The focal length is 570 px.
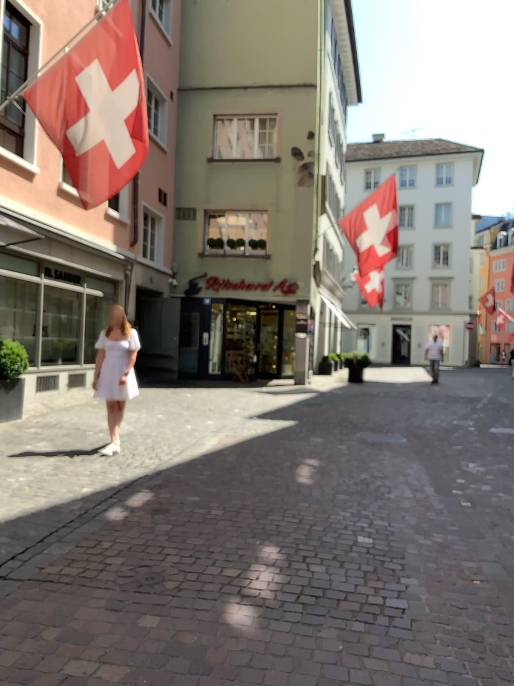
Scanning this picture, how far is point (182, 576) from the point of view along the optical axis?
10.5ft

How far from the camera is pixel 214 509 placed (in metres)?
4.47

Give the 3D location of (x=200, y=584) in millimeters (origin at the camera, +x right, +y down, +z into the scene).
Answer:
(-311, 1318, 3113)

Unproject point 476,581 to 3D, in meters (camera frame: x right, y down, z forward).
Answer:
(1.28, 1.41, 3.37)

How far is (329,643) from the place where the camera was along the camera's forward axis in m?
2.55

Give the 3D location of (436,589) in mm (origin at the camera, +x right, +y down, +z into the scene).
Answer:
(995, 1385, 3201)

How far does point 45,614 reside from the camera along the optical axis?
2.75 metres

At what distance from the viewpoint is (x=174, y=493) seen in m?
4.84

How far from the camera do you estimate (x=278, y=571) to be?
3.34m

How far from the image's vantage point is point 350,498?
4883 millimetres

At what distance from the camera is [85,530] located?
3.91m

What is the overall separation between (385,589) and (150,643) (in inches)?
52.7

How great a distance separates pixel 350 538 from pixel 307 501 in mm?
846

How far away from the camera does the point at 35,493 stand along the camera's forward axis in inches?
184
